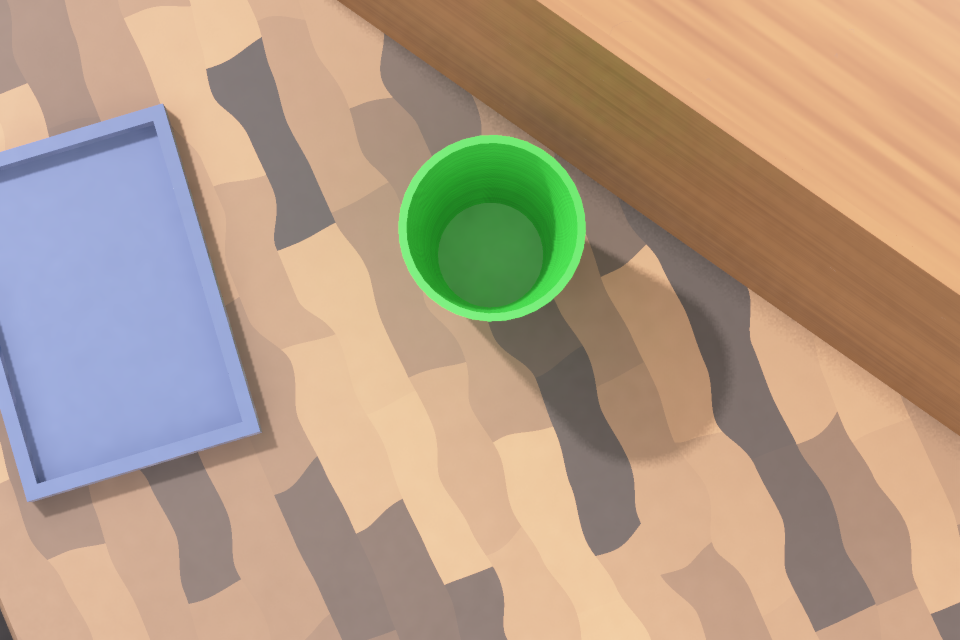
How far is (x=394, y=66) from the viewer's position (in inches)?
44.88

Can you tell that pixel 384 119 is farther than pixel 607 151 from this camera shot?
Yes

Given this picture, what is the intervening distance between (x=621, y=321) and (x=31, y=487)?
0.247m

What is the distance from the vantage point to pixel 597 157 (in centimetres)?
107.5

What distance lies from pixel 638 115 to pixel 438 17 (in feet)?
0.377

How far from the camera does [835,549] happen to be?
1125 millimetres

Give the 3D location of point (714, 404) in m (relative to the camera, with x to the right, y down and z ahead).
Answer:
(0.095, 0.034, 1.129)

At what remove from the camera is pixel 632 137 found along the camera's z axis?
3.219 ft

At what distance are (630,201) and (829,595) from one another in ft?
0.586

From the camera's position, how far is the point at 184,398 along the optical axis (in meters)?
1.126

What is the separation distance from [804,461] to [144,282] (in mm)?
278

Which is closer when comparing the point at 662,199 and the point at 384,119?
the point at 662,199

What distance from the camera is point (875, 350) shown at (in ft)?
3.498

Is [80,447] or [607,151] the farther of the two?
[80,447]

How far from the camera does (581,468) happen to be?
1127mm

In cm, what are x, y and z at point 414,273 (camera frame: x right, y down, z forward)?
(-2.4, -1.7, 103.0)

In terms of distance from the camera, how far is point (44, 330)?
112.8cm
